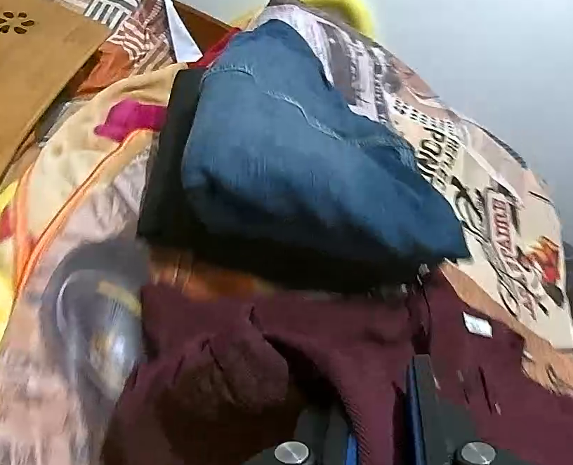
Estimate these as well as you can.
Depth of the jeans at pixel [289, 167] from the viewer? Answer in meters. Format: JSON

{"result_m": 0.284}

How far back from the lens is the surface at [556, 150]? Answer in meters. Format: JSON

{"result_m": 1.458}

